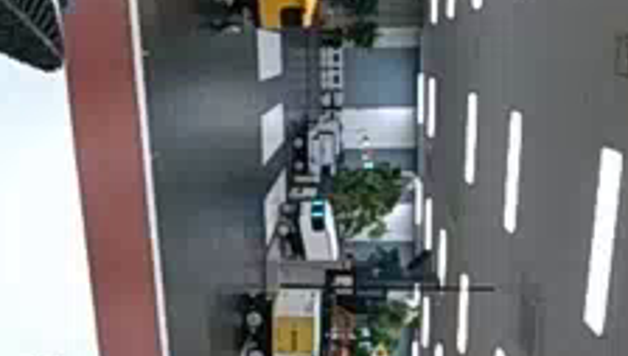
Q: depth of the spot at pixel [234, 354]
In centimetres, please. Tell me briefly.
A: The depth of the spot at pixel [234, 354] is 519.8 cm.
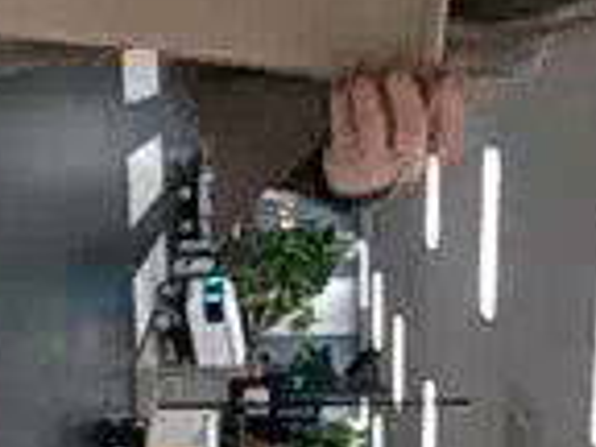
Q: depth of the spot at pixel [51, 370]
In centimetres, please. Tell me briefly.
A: The depth of the spot at pixel [51, 370] is 446.8 cm.
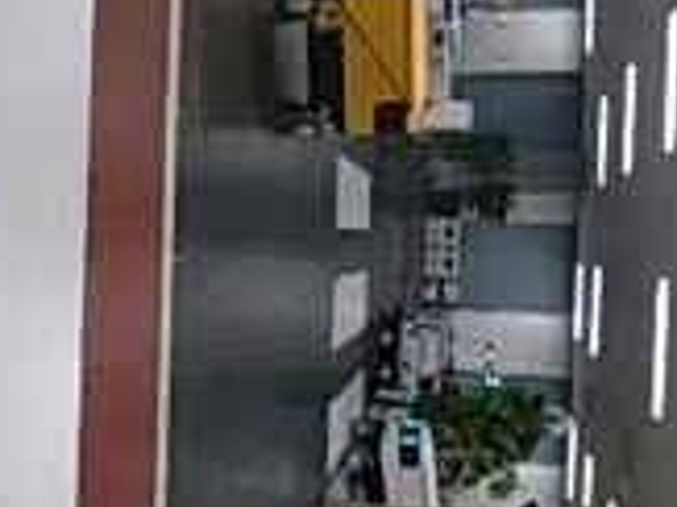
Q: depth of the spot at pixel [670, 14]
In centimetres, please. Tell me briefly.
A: The depth of the spot at pixel [670, 14] is 867.3 cm.
